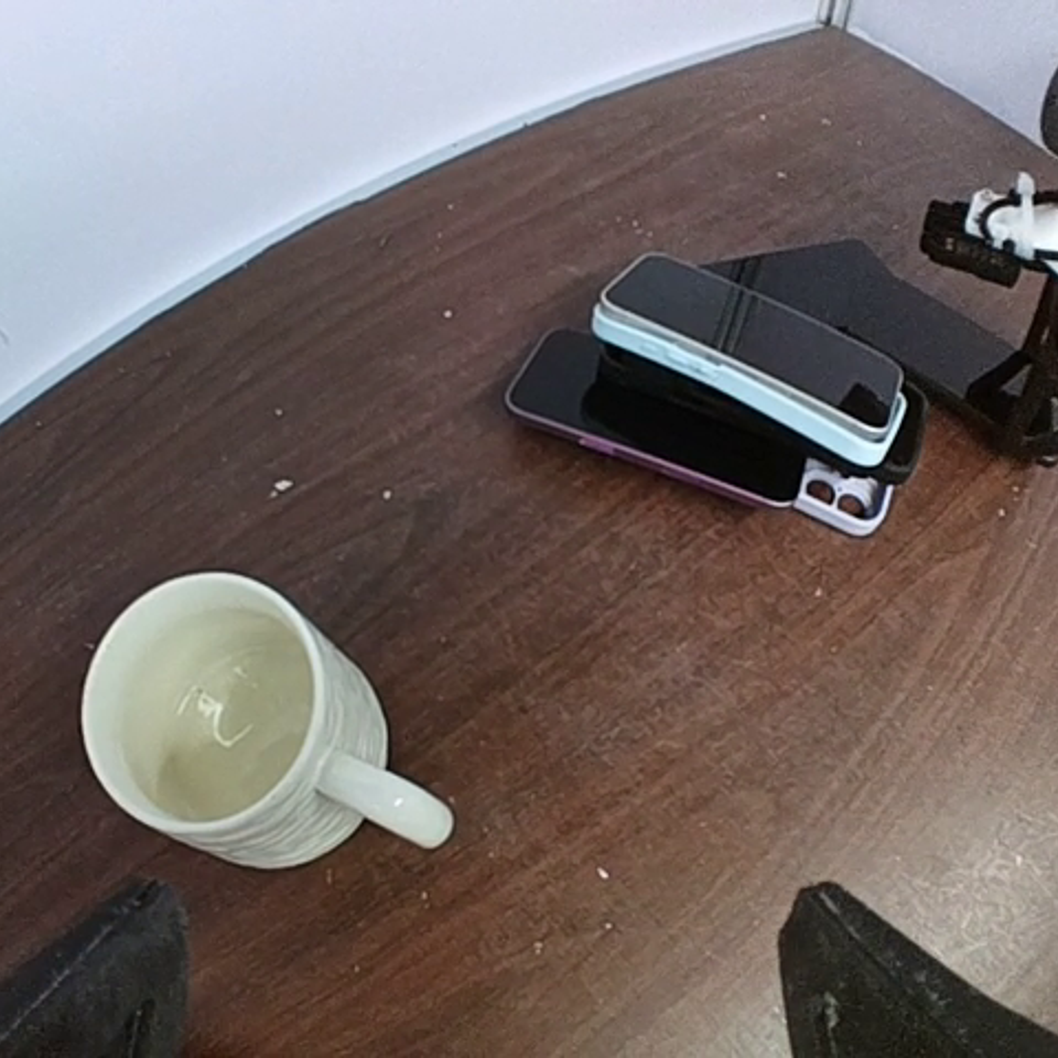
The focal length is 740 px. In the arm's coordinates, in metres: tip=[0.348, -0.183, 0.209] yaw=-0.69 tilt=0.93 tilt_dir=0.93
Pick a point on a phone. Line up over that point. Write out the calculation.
Phone: at (666, 309)
Where the gripper would land: (518, 929)
Offset right in the picture ≈ 0.077 m
Offset up in the picture ≈ 0.259 m
Picture right, in the arm's axes = (cos(yaw), sin(yaw)) = (cos(-0.69), sin(-0.69)) = (0.771, -0.637)
Picture up, in the arm's axes = (-sin(yaw), cos(yaw)) = (0.637, 0.771)
Move = offset right * picture right + offset up * picture up = 0.077 * (0.771, -0.637) + 0.259 * (0.637, 0.771) = (0.224, 0.151) m
Goal = tip + move = (0.348, -0.183) + (0.224, 0.151) = (0.572, -0.032) m
Length of the move = sqrt(0.224^2 + 0.151^2) = 0.270 m
Lined up before the move (within 0.02 m)? 0.270 >= 0.02, so no
